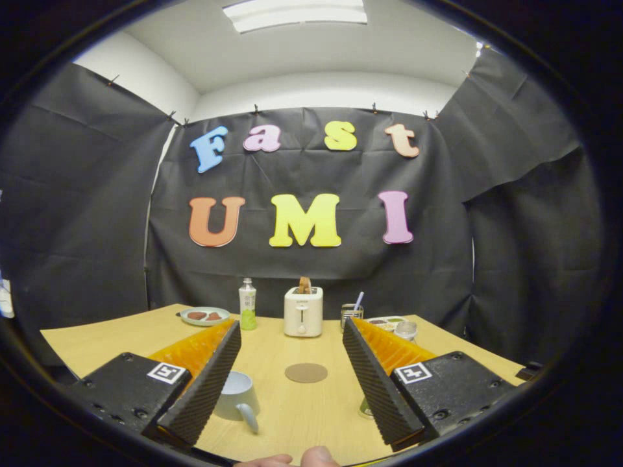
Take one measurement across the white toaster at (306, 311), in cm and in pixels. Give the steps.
Actual span ≈ 12.1 cm
Opposite edges: (284, 311), (322, 312)
Span in pixels = √((322 - 284)² + (312 - 311)²) = 38 px
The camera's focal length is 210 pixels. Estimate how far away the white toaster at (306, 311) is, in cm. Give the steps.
Distance = focal length × actual span / span in pixels = 210 × 12.1 / 38 = 66.9 cm
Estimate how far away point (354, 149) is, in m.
1.049
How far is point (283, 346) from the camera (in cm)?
53.3
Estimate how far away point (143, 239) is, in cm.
98.2
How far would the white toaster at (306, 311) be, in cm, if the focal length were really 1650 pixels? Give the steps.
Distance = focal length × actual span / span in pixels = 1650 × 12.1 / 38 = 525.4 cm
